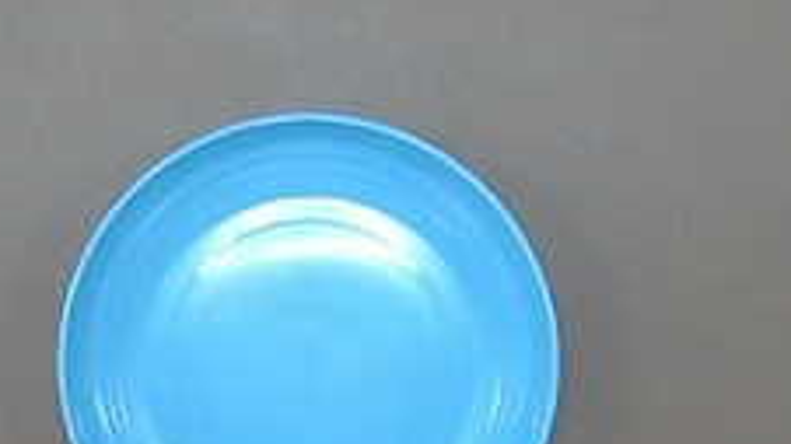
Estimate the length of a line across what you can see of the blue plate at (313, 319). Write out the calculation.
Actual size ≈ 19.7 cm
Opposite edges: (61, 365), (558, 365)
Apparent size = 558 - 61 = 497 px
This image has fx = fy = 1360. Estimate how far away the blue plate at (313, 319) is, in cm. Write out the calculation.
Depth = focal length × actual size / apparent size = 1360 × 19.7 / 497 = 53.9 cm
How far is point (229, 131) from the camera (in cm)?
53.1
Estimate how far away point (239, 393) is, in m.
0.556
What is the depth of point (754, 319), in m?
0.559
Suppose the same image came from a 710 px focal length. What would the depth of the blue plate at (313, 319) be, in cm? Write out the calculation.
Depth = focal length × actual size / apparent size = 710 × 19.7 / 497 = 28.1 cm
